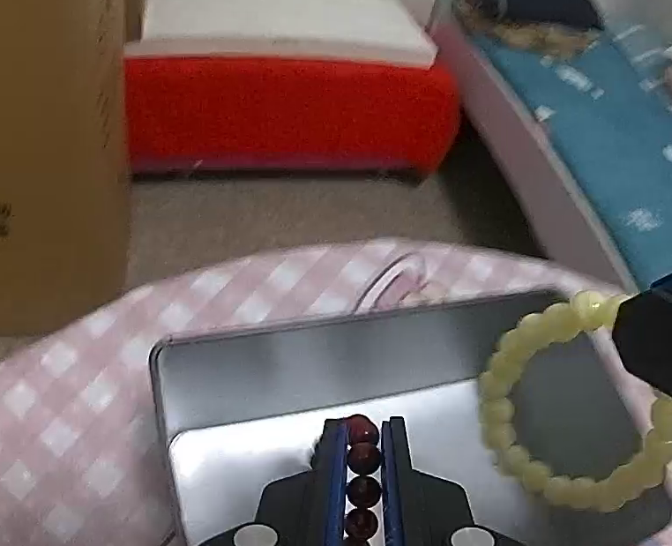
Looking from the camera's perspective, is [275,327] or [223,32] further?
[223,32]

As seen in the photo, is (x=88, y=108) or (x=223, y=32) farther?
(x=223, y=32)

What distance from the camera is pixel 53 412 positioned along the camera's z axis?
0.190 meters

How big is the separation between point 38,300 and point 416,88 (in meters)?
0.903

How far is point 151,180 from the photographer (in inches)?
49.72

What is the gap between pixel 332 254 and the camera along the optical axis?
268mm

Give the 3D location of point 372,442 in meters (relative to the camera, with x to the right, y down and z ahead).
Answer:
(0.008, 0.037, 0.116)

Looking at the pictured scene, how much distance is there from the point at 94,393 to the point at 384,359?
0.378ft

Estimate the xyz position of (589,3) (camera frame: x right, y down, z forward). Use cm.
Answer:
(62.9, -69.3, 115.6)

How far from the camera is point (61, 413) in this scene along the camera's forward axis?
0.191 m

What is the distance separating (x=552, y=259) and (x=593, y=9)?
71.6 centimetres

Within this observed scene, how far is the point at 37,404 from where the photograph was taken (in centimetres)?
19.0

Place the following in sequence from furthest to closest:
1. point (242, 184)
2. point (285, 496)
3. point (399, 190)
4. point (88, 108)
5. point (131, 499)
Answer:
point (399, 190)
point (242, 184)
point (88, 108)
point (131, 499)
point (285, 496)

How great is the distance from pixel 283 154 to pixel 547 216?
610 millimetres

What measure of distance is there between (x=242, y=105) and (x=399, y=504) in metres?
1.119

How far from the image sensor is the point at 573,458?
0.575 feet

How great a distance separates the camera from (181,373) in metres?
0.158

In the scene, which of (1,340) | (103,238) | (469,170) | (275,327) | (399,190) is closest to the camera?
(275,327)

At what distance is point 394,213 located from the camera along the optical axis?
1.353 metres

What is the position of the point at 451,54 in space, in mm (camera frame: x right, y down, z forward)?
(291, -569, 1313)

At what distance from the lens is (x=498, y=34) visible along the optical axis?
1.177 metres

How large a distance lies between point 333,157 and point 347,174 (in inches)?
5.31

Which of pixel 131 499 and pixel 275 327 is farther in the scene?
pixel 131 499
